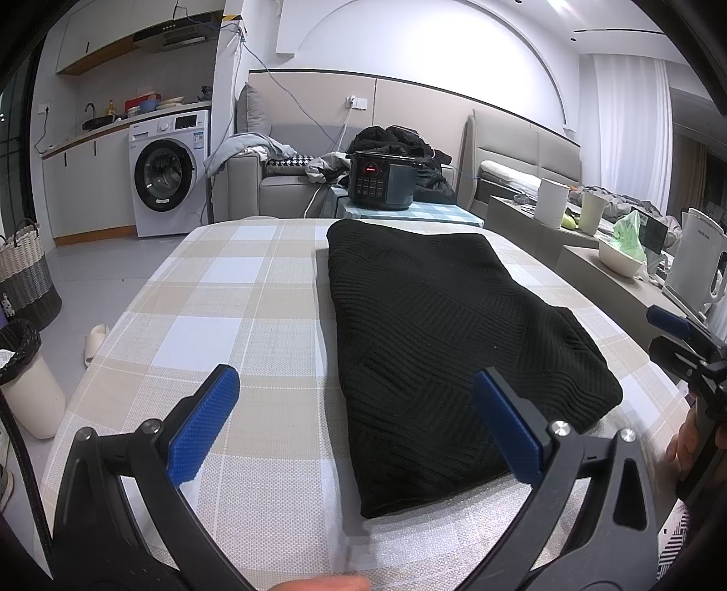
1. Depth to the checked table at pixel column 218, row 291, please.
13.9 in
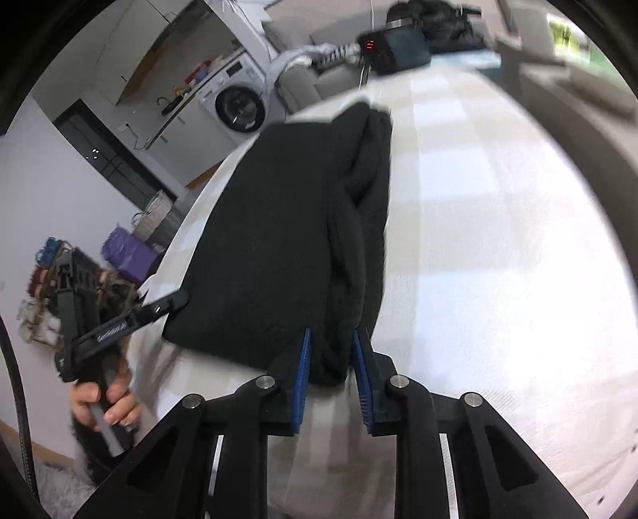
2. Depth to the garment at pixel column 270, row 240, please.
7.8 in
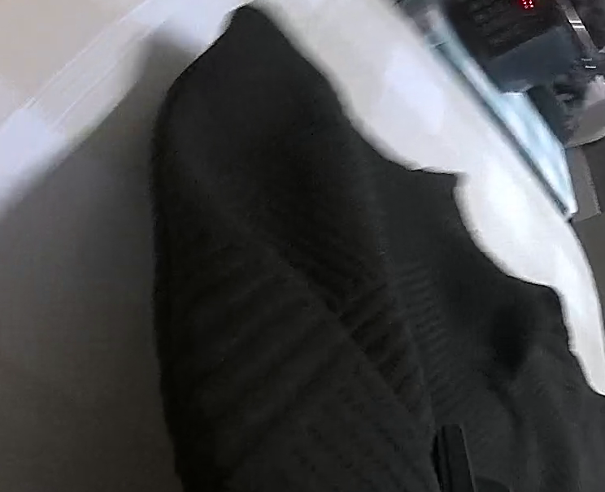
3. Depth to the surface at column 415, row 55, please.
19.8 in
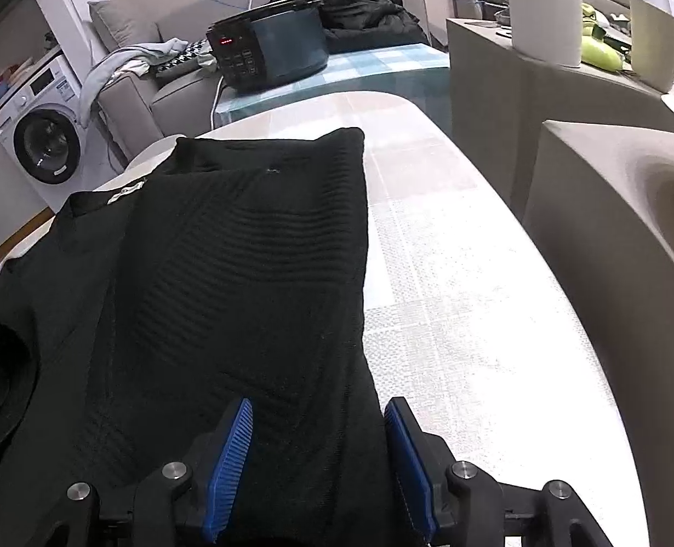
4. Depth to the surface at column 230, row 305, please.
6.2 in
